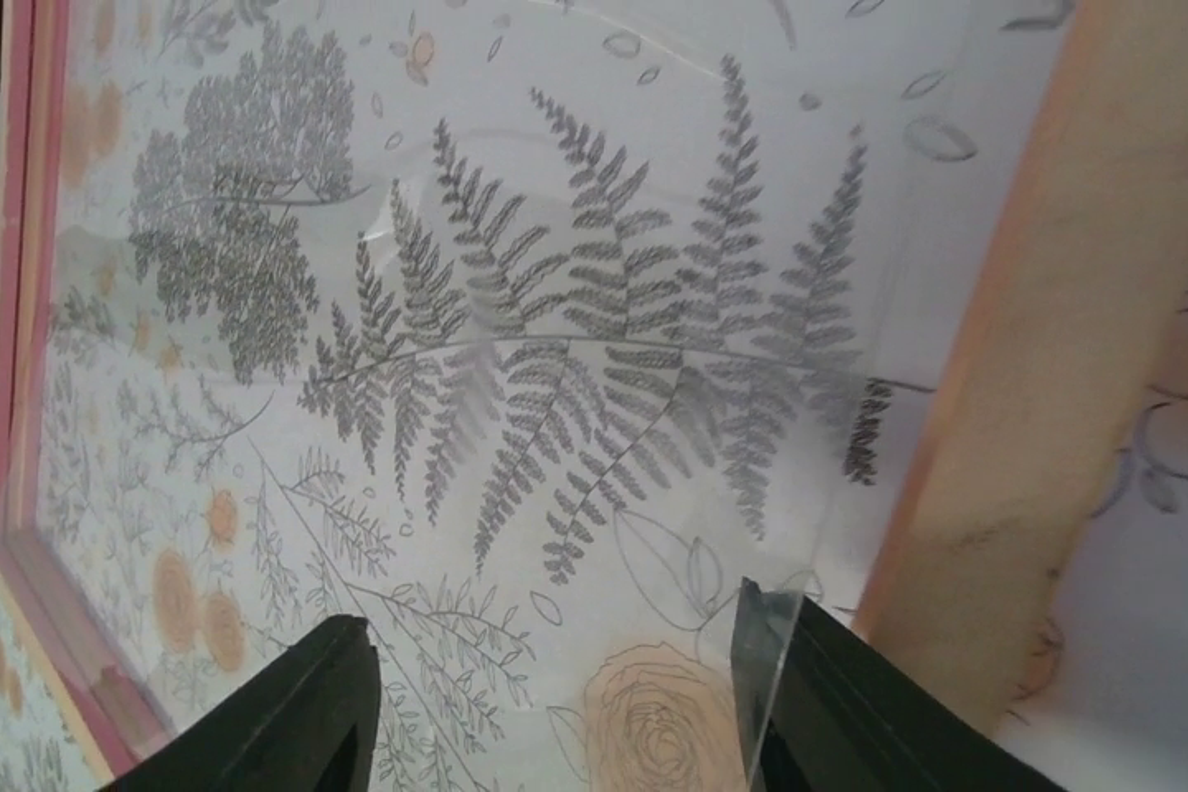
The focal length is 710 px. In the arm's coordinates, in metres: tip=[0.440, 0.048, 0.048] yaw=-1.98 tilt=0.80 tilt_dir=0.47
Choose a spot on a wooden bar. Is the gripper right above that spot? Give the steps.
Wooden bar: pixel (1124, 180)
Spot straight below the gripper: (690, 599)
Error right in the picture ≈ 0.062 m
Error up in the picture ≈ 0.056 m
Picture right, in the arm's axes = (cos(yaw), sin(yaw)) = (cos(-1.98), sin(-1.98)) = (-0.398, -0.917)
Picture up, in the arm's axes = (-sin(yaw), cos(yaw)) = (0.917, -0.398)
Move = error right * picture right + error up * picture up = 0.062 * (-0.398, -0.917) + 0.056 * (0.917, -0.398) = (0.027, -0.079) m
Target = tip + move = (0.440, 0.048) + (0.027, -0.079) = (0.467, -0.031) m
Length of the move = sqrt(0.027^2 + (-0.079)^2) = 0.083 m
Lined up (within 0.02 m)? 0.083 >= 0.02, so no
